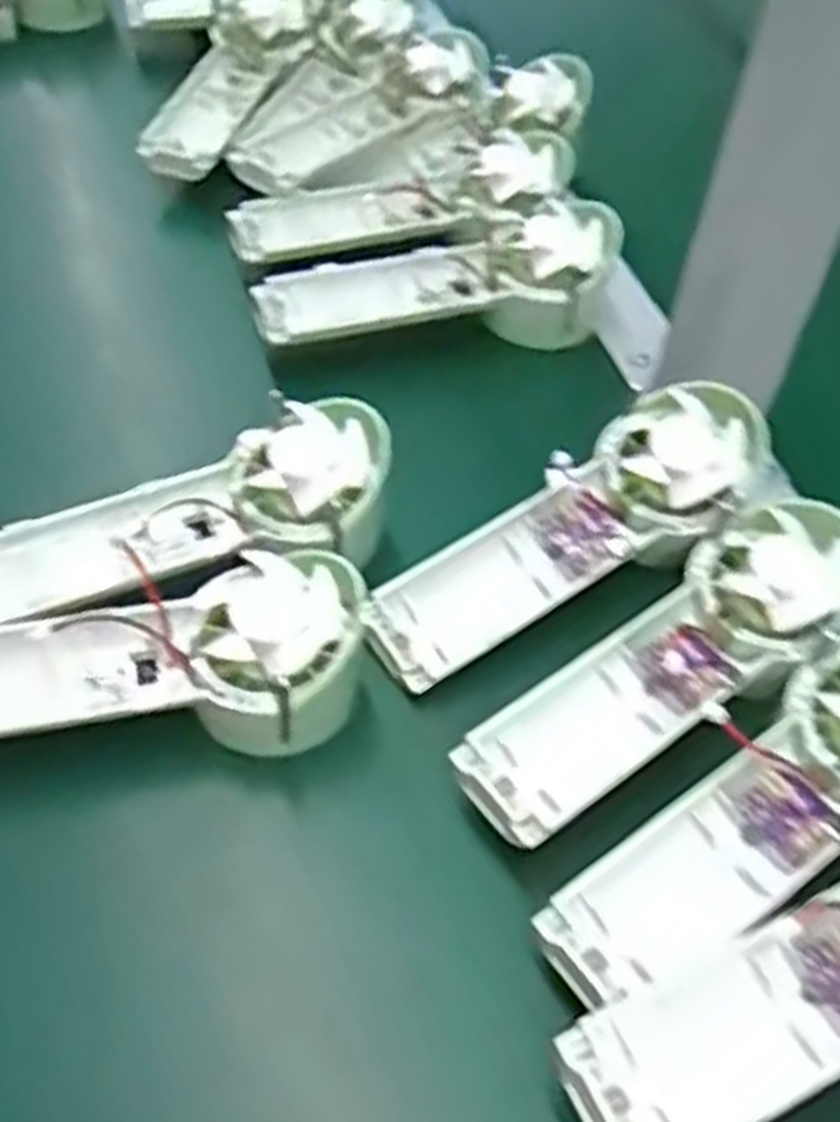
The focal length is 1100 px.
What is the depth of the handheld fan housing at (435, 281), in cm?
53.1
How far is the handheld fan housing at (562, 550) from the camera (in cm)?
43.7
